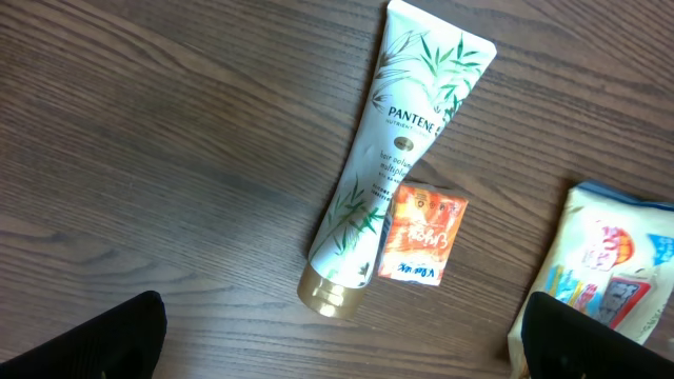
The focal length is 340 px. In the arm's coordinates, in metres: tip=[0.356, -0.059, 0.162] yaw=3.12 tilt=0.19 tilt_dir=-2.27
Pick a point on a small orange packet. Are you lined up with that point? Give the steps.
Small orange packet: at (427, 211)
Spot straight below the gripper: (309, 167)
Gap right in the image ~ 0.083 m
Gap up in the image ~ -0.028 m
Image right, in the arm's axes = (cos(yaw), sin(yaw)) = (cos(3.12), sin(3.12)) = (-1.000, 0.022)
Image up, in the arm's axes = (-sin(yaw), cos(yaw)) = (-0.022, -1.000)
Move = gap right * image right + gap up * image up = 0.083 * (-1.000, 0.022) + (-0.028) * (-0.022, -1.000) = (-0.082, 0.030) m
Goal = tip + move = (0.356, -0.059) + (-0.082, 0.030) = (0.274, -0.029) m
Distance to move = sqrt((-0.082)**2 + 0.030**2) = 0.087 m
Lined up (within 0.02 m)? 0.087 >= 0.02, so no
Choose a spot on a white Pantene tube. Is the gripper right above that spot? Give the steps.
White Pantene tube: at (434, 61)
Spot straight below the gripper: (309, 167)
Gap right in the image ~ 0.077 m
Gap up in the image ~ 0.074 m
Image right, in the arm's axes = (cos(yaw), sin(yaw)) = (cos(3.12), sin(3.12)) = (-1.000, 0.022)
Image up, in the arm's axes = (-sin(yaw), cos(yaw)) = (-0.022, -1.000)
Move = gap right * image right + gap up * image up = 0.077 * (-1.000, 0.022) + 0.074 * (-0.022, -1.000) = (-0.079, -0.072) m
Goal = tip + move = (0.356, -0.059) + (-0.079, -0.072) = (0.277, -0.131) m
Distance to move = sqrt((-0.079)**2 + (-0.072)**2) = 0.107 m
Lined up (within 0.02 m)? 0.107 >= 0.02, so no
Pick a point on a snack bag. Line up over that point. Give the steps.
Snack bag: at (607, 270)
Spot straight below the gripper: (309, 167)
Gap right in the image ~ 0.258 m
Gap up in the image ~ -0.095 m
Image right, in the arm's axes = (cos(yaw), sin(yaw)) = (cos(3.12), sin(3.12)) = (-1.000, 0.022)
Image up, in the arm's axes = (-sin(yaw), cos(yaw)) = (-0.022, -1.000)
Move = gap right * image right + gap up * image up = 0.258 * (-1.000, 0.022) + (-0.095) * (-0.022, -1.000) = (-0.256, 0.101) m
Goal = tip + move = (0.356, -0.059) + (-0.256, 0.101) = (0.100, 0.042) m
Distance to move = sqrt((-0.256)**2 + 0.101**2) = 0.275 m
Lined up before the move (within 0.02 m)? 0.275 >= 0.02, so no
